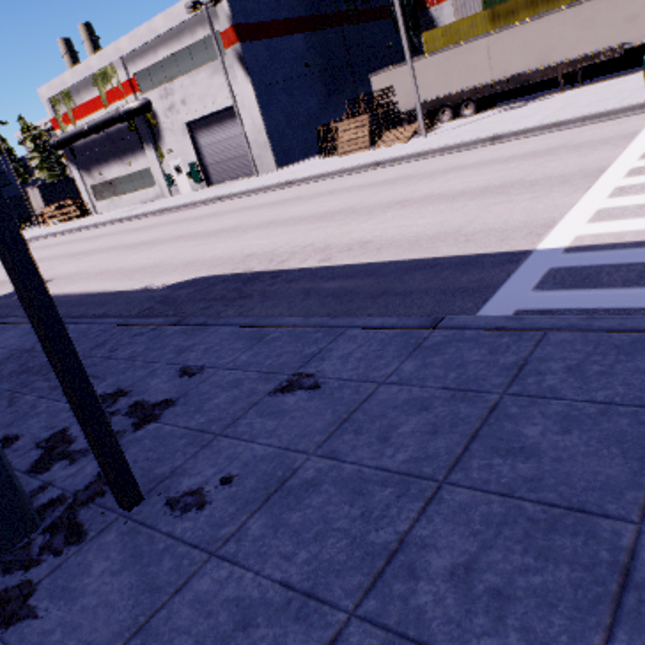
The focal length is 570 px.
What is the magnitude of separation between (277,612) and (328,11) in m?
43.0

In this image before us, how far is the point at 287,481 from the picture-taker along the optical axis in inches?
186

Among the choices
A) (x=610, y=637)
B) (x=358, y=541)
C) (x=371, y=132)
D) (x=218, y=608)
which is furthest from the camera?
(x=371, y=132)

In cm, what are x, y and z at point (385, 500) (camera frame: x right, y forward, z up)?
(44, 421, -131)

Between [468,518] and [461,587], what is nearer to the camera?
[461,587]

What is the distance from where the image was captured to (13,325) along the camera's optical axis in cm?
1395

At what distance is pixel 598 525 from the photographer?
3532 millimetres

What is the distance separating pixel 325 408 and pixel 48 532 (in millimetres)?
2799

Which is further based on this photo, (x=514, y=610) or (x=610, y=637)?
(x=514, y=610)

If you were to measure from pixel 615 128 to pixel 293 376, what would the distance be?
48.6 ft

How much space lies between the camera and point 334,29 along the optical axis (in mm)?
40004

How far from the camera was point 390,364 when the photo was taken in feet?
20.5

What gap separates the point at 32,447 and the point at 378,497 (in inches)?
184

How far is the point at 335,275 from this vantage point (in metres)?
11.0

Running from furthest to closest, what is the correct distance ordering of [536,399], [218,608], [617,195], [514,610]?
[617,195]
[536,399]
[218,608]
[514,610]

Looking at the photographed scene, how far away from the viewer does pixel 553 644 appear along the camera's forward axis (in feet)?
9.56

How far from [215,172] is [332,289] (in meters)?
31.5

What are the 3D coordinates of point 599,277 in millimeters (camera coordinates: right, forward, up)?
(3519, 7561, 581)

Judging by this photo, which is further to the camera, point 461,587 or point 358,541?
point 358,541

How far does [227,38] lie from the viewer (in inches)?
1297

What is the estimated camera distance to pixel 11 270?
4.15m

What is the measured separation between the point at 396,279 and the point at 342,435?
5.02m

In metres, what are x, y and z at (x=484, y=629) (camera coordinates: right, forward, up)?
(0.84, 3.07, -1.63)
